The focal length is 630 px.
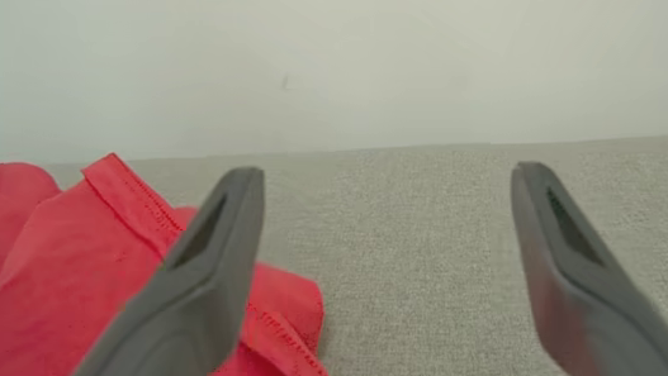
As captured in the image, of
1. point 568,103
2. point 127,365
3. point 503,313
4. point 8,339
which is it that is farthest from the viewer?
point 568,103

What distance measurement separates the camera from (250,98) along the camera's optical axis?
2.217 ft

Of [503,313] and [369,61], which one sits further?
[369,61]

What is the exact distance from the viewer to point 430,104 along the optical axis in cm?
64.8

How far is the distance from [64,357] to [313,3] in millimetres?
460

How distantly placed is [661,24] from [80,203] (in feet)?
1.78

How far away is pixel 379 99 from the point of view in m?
0.65

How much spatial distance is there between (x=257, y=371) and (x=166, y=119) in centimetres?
50.8

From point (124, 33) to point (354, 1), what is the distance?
0.24 m

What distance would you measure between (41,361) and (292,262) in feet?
0.47

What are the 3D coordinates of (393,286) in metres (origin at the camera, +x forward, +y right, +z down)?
(0.321, 0.030, 0.049)

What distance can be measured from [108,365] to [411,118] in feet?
1.97

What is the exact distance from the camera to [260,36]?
640 millimetres

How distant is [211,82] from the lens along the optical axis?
0.67 meters

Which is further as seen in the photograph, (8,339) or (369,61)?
(369,61)

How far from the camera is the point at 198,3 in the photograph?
0.63 metres

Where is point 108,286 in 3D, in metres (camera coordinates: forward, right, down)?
(0.248, -0.083, 0.036)

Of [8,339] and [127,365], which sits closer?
[127,365]

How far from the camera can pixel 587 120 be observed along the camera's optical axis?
2.069ft

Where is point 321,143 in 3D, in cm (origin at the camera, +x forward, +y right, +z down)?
(68.9, -1.4, -4.9)

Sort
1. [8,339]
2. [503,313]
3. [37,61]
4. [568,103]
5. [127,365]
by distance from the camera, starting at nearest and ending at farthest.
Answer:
[127,365], [8,339], [503,313], [568,103], [37,61]

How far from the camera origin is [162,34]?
65.5cm

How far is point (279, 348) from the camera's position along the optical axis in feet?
0.80
